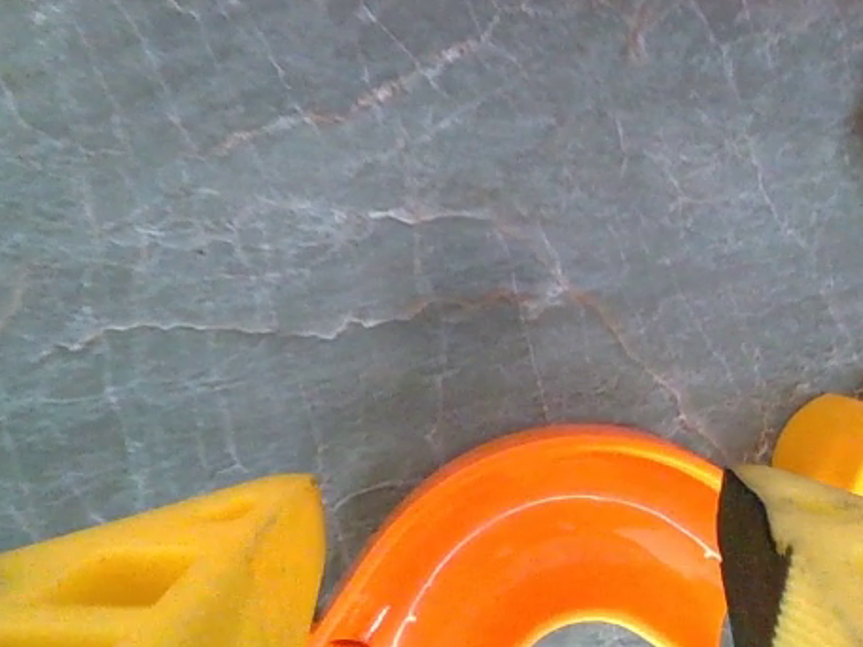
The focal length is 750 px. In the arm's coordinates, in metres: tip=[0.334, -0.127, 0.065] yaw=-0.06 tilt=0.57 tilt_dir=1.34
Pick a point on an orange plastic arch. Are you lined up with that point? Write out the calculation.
Orange plastic arch: pixel (545, 532)
Spot straight below the gripper: (495, 454)
Error right in the picture ≈ 0.010 m
Error up in the picture ≈ -0.013 m
Picture right, in the arm's axes = (cos(yaw), sin(yaw)) = (cos(-0.06), sin(-0.06)) = (0.998, -0.060)
Picture up, in the arm's axes = (-sin(yaw), cos(yaw)) = (0.060, 0.998)
Move = error right · picture right + error up · picture up = 0.010 · (0.998, -0.060) + (-0.013) · (0.060, 0.998) = (0.009, -0.014) m
New position = tip + move = (0.334, -0.127) + (0.009, -0.014) = (0.343, -0.141) m
Length of the move = √(0.009² + (-0.014)²) = 0.017 m
Lined up (within 0.02 m)? 0.017 < 0.02, so yes
